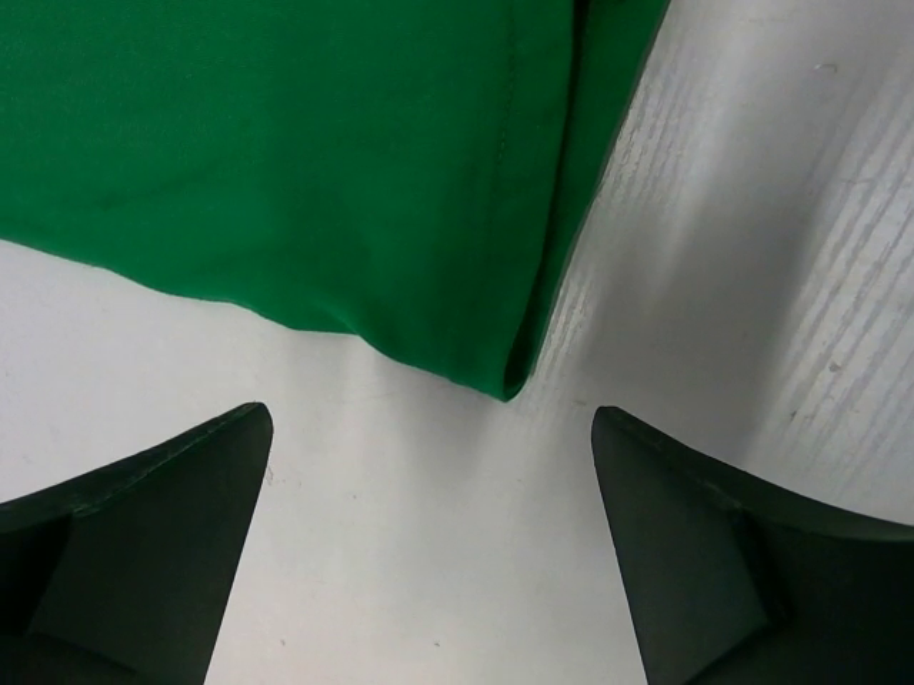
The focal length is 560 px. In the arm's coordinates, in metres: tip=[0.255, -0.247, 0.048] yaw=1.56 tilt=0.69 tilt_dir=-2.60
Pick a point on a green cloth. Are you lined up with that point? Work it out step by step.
Green cloth: at (373, 170)
Going straight down, the gripper lands at: (466, 383)
Gap right in the picture ≈ -0.030 m
Gap up in the picture ≈ 0.062 m
Picture right, in the arm's axes = (cos(yaw), sin(yaw)) = (cos(1.56), sin(1.56)) = (0.011, 1.000)
Picture up, in the arm's axes = (-sin(yaw), cos(yaw)) = (-1.000, 0.011)
Move = gap right × picture right + gap up × picture up = -0.030 × (0.011, 1.000) + 0.062 × (-1.000, 0.011) = (-0.062, -0.029) m
New position = tip + move = (0.255, -0.247) + (-0.062, -0.029) = (0.193, -0.276) m
Distance to move = √((-0.062)² + (-0.029)²) = 0.068 m
Lined up (within 0.02 m)? 0.068 ≥ 0.02, so no
